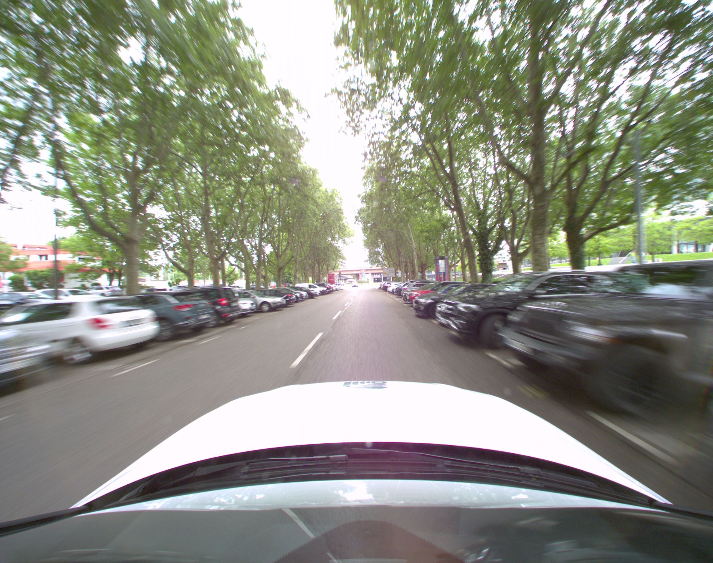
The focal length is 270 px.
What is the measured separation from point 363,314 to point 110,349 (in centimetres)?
846

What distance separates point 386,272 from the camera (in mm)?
57351

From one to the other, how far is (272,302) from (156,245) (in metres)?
20.4

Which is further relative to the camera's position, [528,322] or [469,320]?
[469,320]

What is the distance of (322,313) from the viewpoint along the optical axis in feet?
44.4

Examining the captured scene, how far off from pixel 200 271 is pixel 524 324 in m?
71.1

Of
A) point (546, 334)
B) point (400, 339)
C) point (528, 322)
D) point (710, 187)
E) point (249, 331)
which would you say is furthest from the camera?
point (710, 187)

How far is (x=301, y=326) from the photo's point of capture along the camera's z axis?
942 cm

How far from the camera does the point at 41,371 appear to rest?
463cm

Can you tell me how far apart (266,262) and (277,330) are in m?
47.6

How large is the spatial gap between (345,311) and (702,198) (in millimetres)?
20700

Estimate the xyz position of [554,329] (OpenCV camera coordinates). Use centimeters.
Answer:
(258, 65, 357)

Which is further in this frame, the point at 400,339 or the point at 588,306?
the point at 400,339

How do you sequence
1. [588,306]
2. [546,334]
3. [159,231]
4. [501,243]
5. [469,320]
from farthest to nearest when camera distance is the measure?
[501,243]
[159,231]
[469,320]
[546,334]
[588,306]

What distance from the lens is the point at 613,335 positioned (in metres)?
3.25

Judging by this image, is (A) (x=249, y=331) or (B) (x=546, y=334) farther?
(A) (x=249, y=331)

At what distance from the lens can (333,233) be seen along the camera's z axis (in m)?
53.3

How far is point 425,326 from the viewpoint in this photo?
898 cm

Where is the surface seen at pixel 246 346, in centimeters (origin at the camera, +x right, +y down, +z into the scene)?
(-296, 168, 683)

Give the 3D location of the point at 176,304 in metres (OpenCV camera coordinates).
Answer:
(-5.79, 0.77, 8.33)

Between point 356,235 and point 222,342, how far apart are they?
220 feet

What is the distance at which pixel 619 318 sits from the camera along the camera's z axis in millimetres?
3170

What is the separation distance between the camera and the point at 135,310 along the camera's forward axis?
687cm
